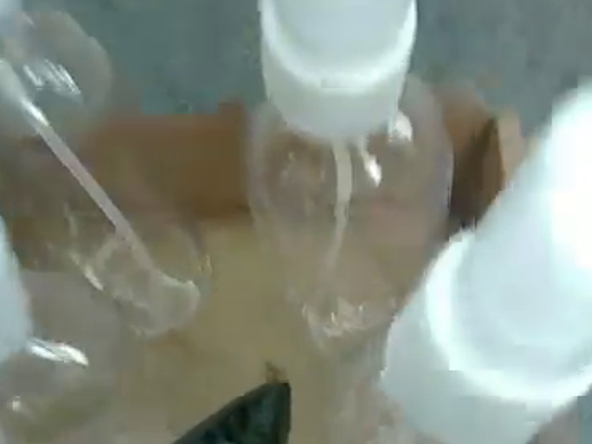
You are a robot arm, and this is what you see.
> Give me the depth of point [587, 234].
6.3 centimetres.
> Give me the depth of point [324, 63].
10.1 centimetres.
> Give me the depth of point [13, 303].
10.3 centimetres.
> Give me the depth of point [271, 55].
10.7 centimetres.
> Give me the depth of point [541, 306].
6.9 centimetres.
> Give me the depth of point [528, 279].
6.9 centimetres.
